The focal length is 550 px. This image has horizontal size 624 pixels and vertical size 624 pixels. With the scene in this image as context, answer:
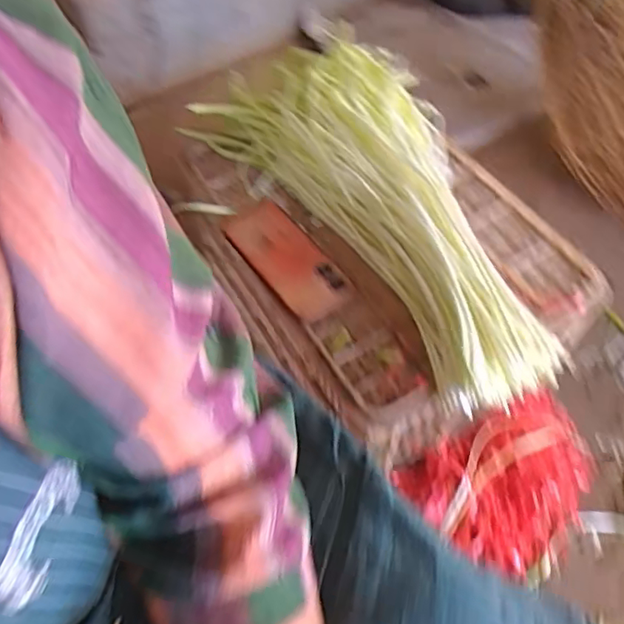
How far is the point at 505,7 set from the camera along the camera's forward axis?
1271 millimetres

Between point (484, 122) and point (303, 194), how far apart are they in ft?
2.290

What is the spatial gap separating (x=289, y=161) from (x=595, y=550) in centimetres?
62.0

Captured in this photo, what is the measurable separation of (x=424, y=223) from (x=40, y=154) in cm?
46.2

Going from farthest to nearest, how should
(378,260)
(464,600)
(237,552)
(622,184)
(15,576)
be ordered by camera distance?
1. (622,184)
2. (378,260)
3. (464,600)
4. (237,552)
5. (15,576)

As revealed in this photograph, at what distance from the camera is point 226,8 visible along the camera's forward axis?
113.3 centimetres

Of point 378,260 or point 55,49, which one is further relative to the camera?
point 378,260

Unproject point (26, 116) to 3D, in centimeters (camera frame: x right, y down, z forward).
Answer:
(-7.7, -5.3, 14.8)

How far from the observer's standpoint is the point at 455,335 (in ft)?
1.758

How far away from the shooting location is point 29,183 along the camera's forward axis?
0.501 ft

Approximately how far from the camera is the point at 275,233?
0.635 meters

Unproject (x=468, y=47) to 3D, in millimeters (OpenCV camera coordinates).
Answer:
(363, -614, 1268)

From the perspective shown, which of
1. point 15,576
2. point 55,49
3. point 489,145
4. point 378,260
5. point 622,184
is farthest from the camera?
point 489,145

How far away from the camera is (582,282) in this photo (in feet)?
1.968

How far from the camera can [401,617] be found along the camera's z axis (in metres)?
0.271

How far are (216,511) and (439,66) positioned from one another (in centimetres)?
125.2

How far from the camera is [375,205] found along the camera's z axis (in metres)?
0.601

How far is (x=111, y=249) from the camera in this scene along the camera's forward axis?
194 millimetres

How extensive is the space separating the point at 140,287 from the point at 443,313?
39.5 cm

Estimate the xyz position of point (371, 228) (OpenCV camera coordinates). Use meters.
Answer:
(0.066, -0.093, 0.605)

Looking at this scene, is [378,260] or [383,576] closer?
[383,576]

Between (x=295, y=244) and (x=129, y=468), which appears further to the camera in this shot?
(x=295, y=244)

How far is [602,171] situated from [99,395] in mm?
1050
